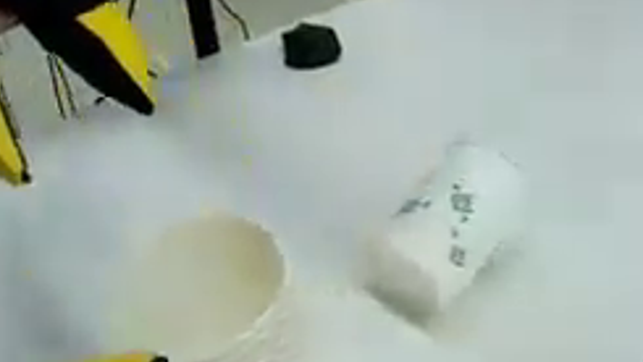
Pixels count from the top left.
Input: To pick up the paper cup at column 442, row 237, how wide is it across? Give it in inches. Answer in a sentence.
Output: To grasp the paper cup at column 442, row 237, the gripper must open about 2.1 inches.
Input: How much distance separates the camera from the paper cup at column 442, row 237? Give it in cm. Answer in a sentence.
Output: The paper cup at column 442, row 237 is at a depth of 27.2 centimetres.
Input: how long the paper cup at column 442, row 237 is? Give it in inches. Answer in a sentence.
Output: The true length of the paper cup at column 442, row 237, not its pixel size, is 4.0 inches.
